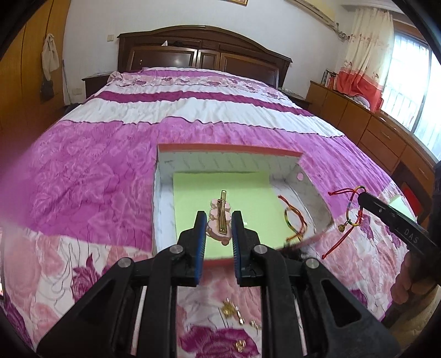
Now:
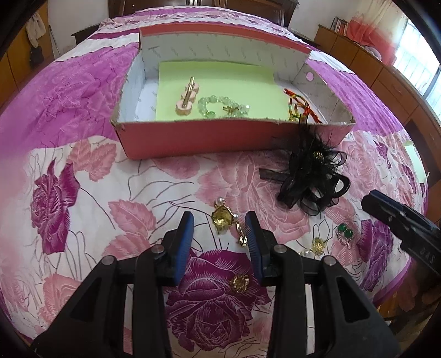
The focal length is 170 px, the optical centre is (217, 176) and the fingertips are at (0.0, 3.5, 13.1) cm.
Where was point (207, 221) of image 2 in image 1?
[219, 312]
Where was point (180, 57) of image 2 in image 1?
[191, 169]
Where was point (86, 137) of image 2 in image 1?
[121, 244]
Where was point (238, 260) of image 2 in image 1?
[239, 332]
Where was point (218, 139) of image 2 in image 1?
[227, 262]
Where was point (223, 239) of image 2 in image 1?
[229, 322]
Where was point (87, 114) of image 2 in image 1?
[113, 214]
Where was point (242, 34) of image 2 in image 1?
[243, 150]
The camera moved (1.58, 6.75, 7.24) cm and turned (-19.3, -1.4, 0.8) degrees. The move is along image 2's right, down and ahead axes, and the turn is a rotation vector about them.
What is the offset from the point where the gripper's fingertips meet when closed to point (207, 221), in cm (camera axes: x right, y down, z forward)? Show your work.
In image 1: (219, 312)
Lens distortion: large, but it has little effect on this depth
Corrected for the turn = (219, 312) rotated by (19.3, 1.4, -0.8) degrees = (224, 236)
Parallax in x = 224 - 207 = 17 px
Pixels from centre = 224 - 217 = 7 px
Depth = (focal length * move right - pixels from centre * move ahead) / parallax = (170 * 1.58 - 7 * 7.24) / 17 = (268.6 - 50.68) / 17 = 217.92 / 17 = 12.8 cm
Right of the camera = (x - centre x) * depth / focal length = (207 - 217) * 12.8 / 170 = -0.8 cm
Down from the camera = (y - centre y) * depth / focal length = (221 - 176) * 12.8 / 170 = 3.4 cm
Offset = (right, down, depth) - fingertips = (-0.8, 3.4, 12.8) - (0.0, 3.5, 13.1) = (-0.8, -0.1, -0.3) cm
If I closed now, would that point be between the fingertips? yes
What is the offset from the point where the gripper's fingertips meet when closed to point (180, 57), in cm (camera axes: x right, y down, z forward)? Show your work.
In image 1: (191, 169)
Lens distortion: too large to triangulate
Depth by eye ~ 20.0 cm
Right of the camera ~ -5.4 cm
Down from the camera ~ -17.4 cm
Offset = (right, down, depth) - fingertips = (-5.4, -17.4, 20.0) - (0.0, 3.5, 13.1) = (-5.4, -20.9, 6.9) cm
If I closed now, would that point be between the fingertips? no
